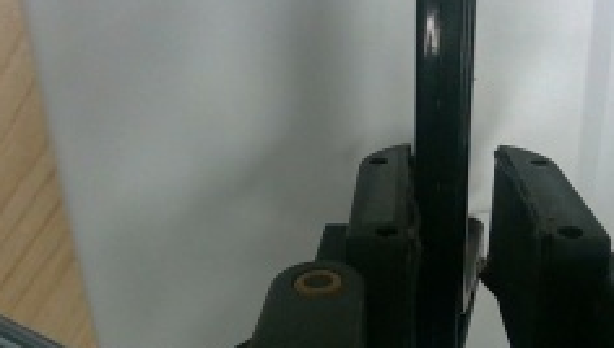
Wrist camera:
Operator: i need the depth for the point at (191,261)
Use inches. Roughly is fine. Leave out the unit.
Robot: 5
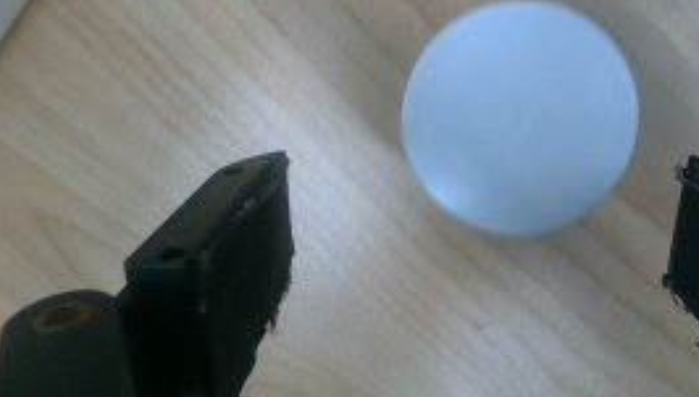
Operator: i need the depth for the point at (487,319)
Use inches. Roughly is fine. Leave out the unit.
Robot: 6
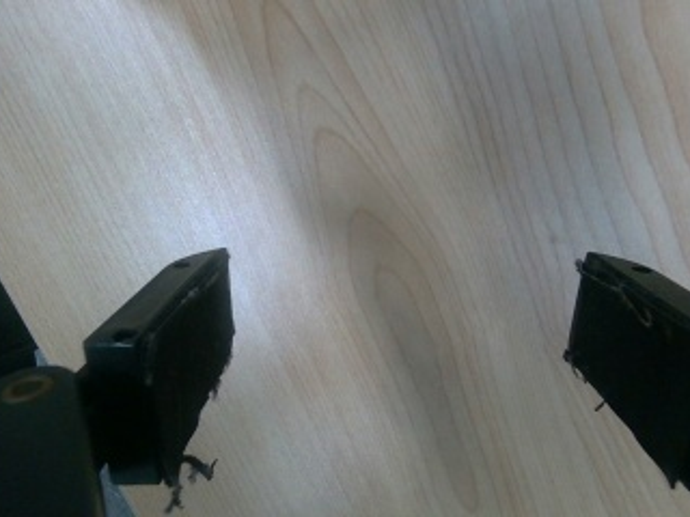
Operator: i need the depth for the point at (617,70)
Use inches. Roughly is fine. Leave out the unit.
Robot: 6
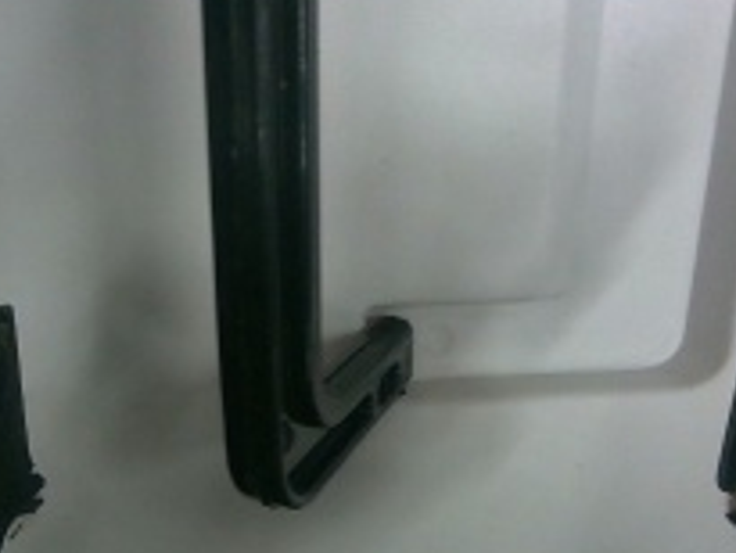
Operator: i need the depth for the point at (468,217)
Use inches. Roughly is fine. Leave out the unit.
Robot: 5
